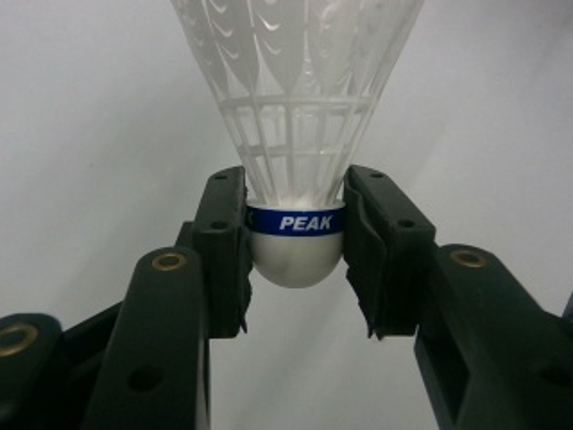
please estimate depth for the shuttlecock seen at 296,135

75 mm

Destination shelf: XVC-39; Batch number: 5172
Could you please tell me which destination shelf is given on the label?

XVC-39

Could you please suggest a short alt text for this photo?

Shuttlecock held between dark gripper jaws

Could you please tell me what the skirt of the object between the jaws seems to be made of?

It seems to be made of translucent white plastic.

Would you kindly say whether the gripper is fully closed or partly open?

The gripper is partly open, with its jaws closed around the item between them.

